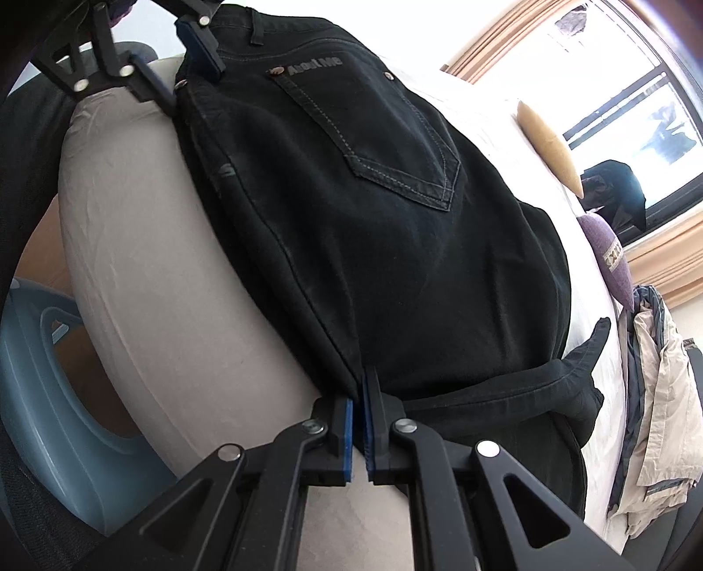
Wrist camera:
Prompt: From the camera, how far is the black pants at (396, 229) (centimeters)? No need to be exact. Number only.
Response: 12

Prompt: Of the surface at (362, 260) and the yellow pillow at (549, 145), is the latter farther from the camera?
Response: Yes.

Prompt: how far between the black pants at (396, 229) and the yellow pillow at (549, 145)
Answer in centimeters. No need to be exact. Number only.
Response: 97

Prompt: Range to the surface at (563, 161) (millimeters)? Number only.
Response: 622

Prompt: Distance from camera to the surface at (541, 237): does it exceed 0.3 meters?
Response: No.

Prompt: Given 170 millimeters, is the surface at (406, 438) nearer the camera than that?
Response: Yes.

